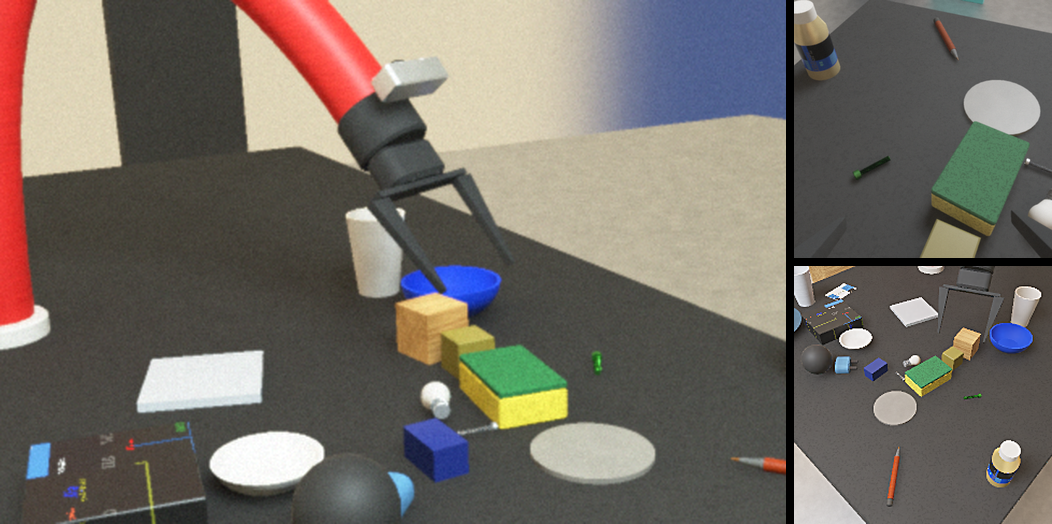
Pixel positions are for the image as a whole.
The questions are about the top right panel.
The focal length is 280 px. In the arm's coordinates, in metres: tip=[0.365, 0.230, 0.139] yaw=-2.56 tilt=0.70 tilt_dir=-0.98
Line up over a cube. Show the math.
Cube: at (950, 242)
Where the gripper would land if lowered straight down: (930, 244)
Error right in the image ≈ 0.015 m
Error up in the image ≈ 0.001 m
Image right, in the arm's axes = (cos(yaw), sin(yaw)) = (cos(-2.56), sin(-2.56)) = (-0.836, -0.549)
Image up, in the arm's axes = (-sin(yaw), cos(yaw)) = (0.549, -0.836)
Move = error right × image right + error up × image up = 0.015 × (-0.836, -0.549) + 0.001 × (0.549, -0.836) = (-0.012, -0.009) m
Target = tip + move = (0.365, 0.230) + (-0.012, -0.009) = (0.353, 0.221) m
Length of the move = √((-0.012)² + (-0.009)²) = 0.015 m
Lined up to begin with (within 0.02 m)? 0.015 < 0.02, so yes
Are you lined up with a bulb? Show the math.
Bulb: at (1047, 209)
Where the gripper would land if lowered straight down: (930, 244)
Error right in the image ≈ 0.098 m
Error up in the image ≈ 0.028 m
Image right, in the arm's axes = (cos(yaw), sin(yaw)) = (cos(-2.56), sin(-2.56)) = (-0.836, -0.549)
Image up, in the arm's axes = (-sin(yaw), cos(yaw)) = (0.549, -0.836)
Move = error right × image right + error up × image up = 0.098 × (-0.836, -0.549) + 0.028 × (0.549, -0.836) = (-0.067, -0.077) m
Target = tip + move = (0.365, 0.230) + (-0.067, -0.077) = (0.298, 0.153) m
Length of the move = √((-0.067)² + (-0.077)²) = 0.102 m
Lined up (within 0.02 m)? 0.102 ≥ 0.02, so no
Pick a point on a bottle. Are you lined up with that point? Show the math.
Bottle: at (812, 41)
Where the gripper would land if lowered straight down: (930, 244)
Error right in the image ≈ -0.128 m
Error up in the image ≈ 0.229 m
Image right, in the arm's axes = (cos(yaw), sin(yaw)) = (cos(-2.56), sin(-2.56)) = (-0.836, -0.549)
Image up, in the arm's axes = (-sin(yaw), cos(yaw)) = (0.549, -0.836)
Move = error right × image right + error up × image up = -0.128 × (-0.836, -0.549) + 0.229 × (0.549, -0.836) = (0.233, -0.121) m
Target = tip + move = (0.365, 0.230) + (0.233, -0.121) = (0.598, 0.109) m
Length of the move = √(0.233² + (-0.121)²) = 0.263 m
Lined up (within 0.02 m)? 0.263 ≥ 0.02, so no
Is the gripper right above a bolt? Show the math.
Bolt: at (870, 168)
Where the gripper would land if lowered straight down: (930, 244)
Error right in the image ≈ -0.056 m
Error up in the image ≈ 0.085 m
Image right, in the arm's axes = (cos(yaw), sin(yaw)) = (cos(-2.56), sin(-2.56)) = (-0.836, -0.549)
Image up, in the arm's axes = (-sin(yaw), cos(yaw)) = (0.549, -0.836)
Move = error right × image right + error up × image up = -0.056 × (-0.836, -0.549) + 0.085 × (0.549, -0.836) = (0.093, -0.040) m
Target = tip + move = (0.365, 0.230) + (0.093, -0.040) = (0.458, 0.190) m
Length of the move = √(0.093² + (-0.040)²) = 0.101 m
Lined up (within 0.02 m)? 0.101 ≥ 0.02, so no
